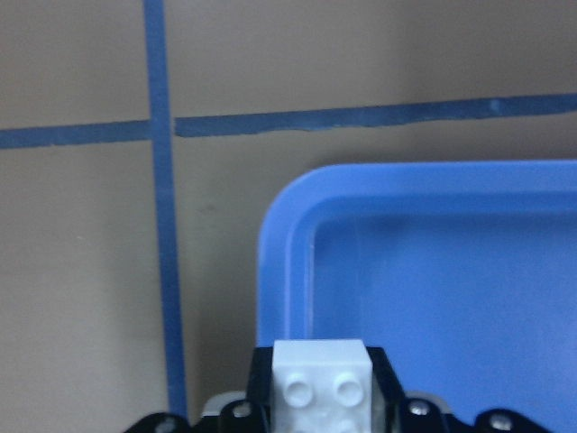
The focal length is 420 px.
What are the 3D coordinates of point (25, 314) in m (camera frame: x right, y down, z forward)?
(-0.143, 0.052, 0.225)

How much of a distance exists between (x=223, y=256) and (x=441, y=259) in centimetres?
11.3

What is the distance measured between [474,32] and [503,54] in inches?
0.72

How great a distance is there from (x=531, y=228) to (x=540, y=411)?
0.10 metres

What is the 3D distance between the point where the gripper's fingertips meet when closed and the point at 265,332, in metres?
0.04

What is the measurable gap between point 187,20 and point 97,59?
0.162 feet

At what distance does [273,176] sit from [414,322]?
10.6 centimetres

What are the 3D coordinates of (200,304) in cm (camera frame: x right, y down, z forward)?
(-4.8, 4.6, 22.2)

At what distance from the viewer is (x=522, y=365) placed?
0.22 m

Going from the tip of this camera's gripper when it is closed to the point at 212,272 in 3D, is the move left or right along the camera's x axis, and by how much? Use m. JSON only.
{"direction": "left", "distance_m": 0.054}

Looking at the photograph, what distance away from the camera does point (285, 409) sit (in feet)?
0.45

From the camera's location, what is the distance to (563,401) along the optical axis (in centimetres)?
22.0

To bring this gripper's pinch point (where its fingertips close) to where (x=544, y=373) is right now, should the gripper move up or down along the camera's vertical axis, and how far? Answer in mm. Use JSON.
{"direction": "down", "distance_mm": 24}

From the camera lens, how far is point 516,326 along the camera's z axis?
0.22m

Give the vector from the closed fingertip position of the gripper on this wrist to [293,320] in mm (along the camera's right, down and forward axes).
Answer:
(-11, -9, 36)

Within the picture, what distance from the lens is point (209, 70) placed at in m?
0.21

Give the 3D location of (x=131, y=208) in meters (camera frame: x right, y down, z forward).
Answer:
(-0.083, -0.005, 0.218)

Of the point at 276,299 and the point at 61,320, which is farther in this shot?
the point at 61,320

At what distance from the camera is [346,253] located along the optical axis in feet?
0.71

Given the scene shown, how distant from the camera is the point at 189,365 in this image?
22.5cm

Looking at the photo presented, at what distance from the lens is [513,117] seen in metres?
0.21

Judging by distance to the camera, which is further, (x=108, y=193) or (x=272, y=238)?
(x=108, y=193)

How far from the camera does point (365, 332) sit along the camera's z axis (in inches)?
8.67

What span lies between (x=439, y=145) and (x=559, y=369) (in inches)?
5.28

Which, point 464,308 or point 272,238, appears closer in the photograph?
point 272,238
